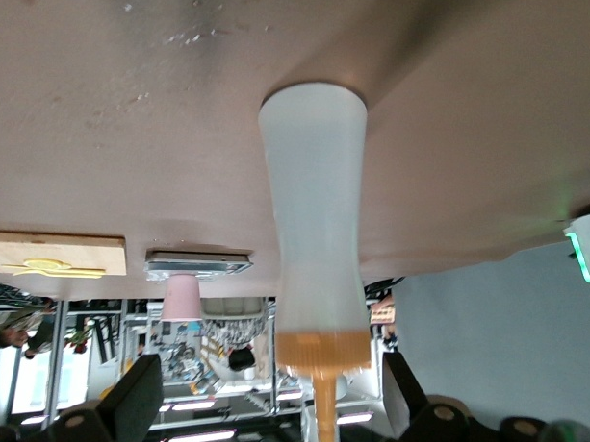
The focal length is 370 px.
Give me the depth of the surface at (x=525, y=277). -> Roughly 146.5 cm.
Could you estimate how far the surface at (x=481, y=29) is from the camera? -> Roughly 17.8 cm.
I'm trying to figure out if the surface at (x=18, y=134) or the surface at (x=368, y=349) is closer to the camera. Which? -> The surface at (x=368, y=349).
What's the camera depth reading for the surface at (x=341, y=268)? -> Roughly 20.0 cm.
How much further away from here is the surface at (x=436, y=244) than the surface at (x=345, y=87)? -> Roughly 49.7 cm.
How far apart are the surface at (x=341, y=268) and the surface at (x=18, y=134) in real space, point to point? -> Roughly 24.5 cm.
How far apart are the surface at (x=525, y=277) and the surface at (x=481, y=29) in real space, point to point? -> Roughly 156.1 cm.
